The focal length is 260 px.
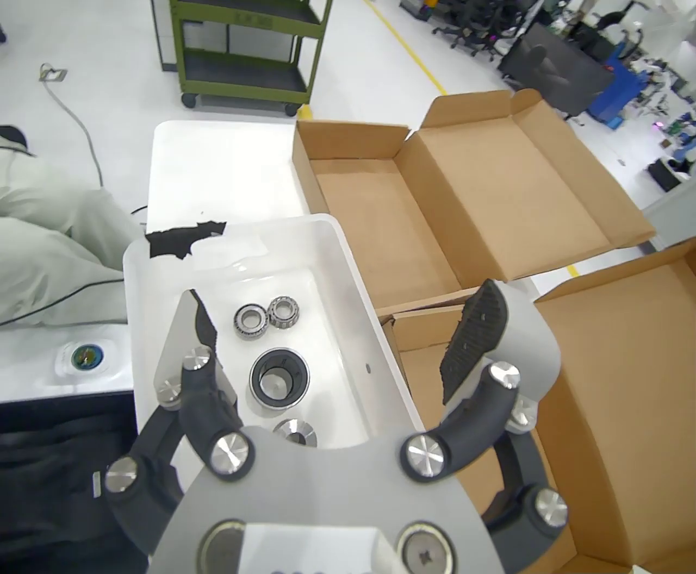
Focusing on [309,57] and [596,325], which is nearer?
[596,325]

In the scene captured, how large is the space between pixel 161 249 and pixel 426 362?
1.045 ft

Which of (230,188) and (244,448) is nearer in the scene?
(244,448)

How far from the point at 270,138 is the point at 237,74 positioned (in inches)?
47.20

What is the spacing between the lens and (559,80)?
2.262 meters

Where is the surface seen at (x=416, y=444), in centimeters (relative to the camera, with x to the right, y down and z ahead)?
(1.8, 3.8, 5.7)

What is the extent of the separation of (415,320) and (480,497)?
214 mm

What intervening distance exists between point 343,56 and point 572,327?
2.415 meters

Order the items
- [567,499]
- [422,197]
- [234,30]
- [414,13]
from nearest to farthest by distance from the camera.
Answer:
1. [567,499]
2. [422,197]
3. [234,30]
4. [414,13]

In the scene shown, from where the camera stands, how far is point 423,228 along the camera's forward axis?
0.433 m

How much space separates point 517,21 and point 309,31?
3309 millimetres

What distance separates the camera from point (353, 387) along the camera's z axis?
0.297 metres

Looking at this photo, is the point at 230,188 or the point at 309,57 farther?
the point at 309,57

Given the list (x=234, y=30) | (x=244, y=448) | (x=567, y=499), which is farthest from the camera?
(x=234, y=30)

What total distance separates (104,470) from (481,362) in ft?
2.224

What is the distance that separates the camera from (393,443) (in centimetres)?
6.0

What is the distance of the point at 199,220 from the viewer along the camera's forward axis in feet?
1.143

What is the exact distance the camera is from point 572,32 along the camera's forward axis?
2158mm

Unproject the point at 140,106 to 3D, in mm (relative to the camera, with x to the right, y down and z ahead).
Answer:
(-955, -826, 1201)

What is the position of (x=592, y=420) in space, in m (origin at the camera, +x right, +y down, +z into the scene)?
(0.286, 0.162, 0.263)

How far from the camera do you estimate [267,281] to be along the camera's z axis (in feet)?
1.085

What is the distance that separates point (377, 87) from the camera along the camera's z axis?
6.053 feet

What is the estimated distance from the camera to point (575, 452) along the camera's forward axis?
27.2 cm
